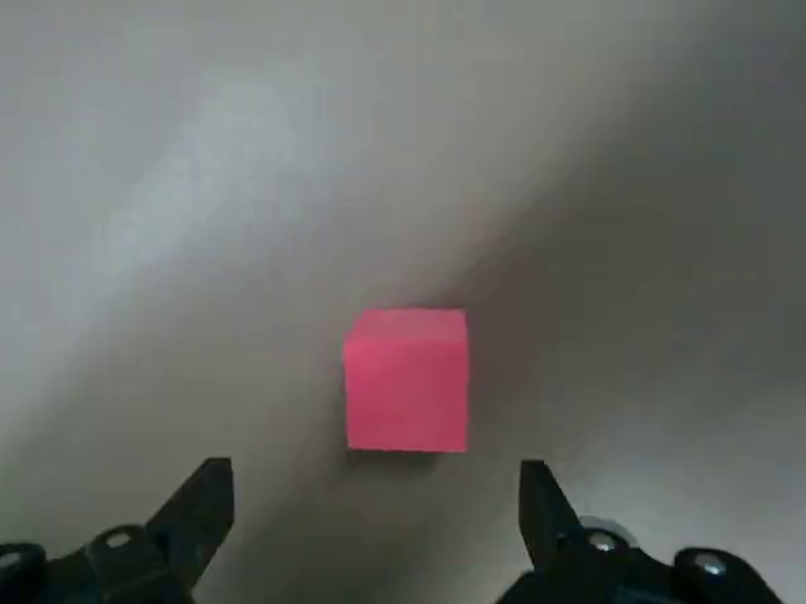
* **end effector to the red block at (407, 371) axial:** 0.08 meters
